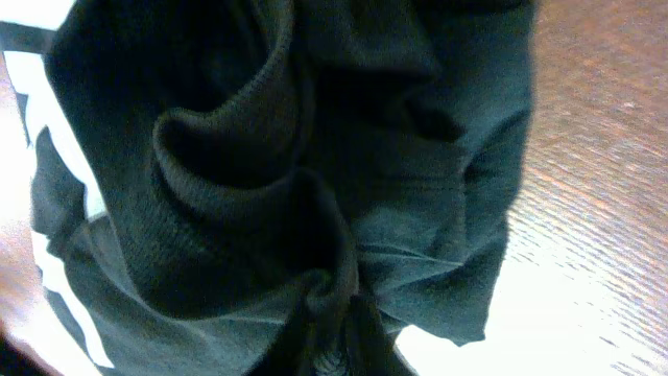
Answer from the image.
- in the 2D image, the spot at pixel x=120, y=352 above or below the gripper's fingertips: Below
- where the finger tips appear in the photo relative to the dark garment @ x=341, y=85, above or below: Below
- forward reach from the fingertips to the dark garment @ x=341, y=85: 6.3 centimetres
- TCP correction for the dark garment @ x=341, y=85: Right 0.4 centimetres / up 5.3 centimetres
